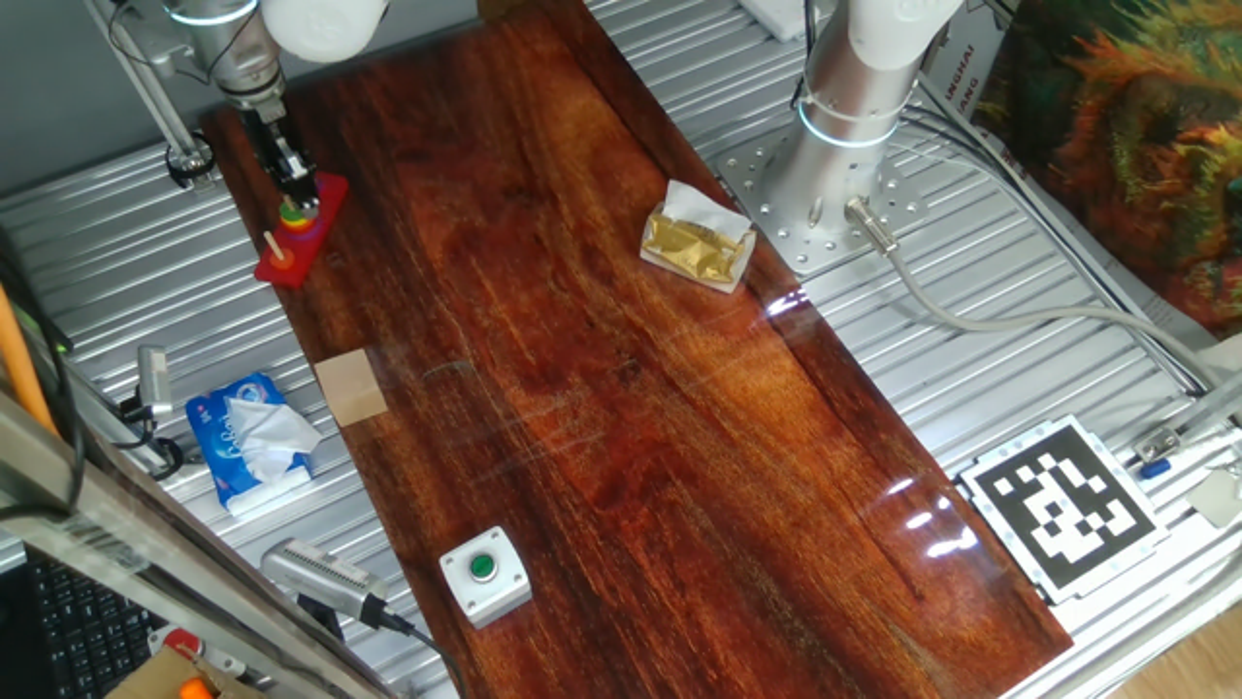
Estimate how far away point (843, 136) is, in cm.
107.3
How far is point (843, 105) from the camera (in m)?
1.033
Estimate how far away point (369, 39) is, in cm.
82.0
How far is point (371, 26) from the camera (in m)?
0.806
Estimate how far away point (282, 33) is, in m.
0.791
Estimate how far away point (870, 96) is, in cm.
101.2
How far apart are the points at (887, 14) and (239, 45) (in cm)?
65.7
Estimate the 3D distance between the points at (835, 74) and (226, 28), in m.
0.644
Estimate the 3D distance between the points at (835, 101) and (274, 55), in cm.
62.1
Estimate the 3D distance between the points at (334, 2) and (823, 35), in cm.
53.3
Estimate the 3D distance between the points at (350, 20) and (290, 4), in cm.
5.1
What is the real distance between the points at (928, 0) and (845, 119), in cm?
17.9
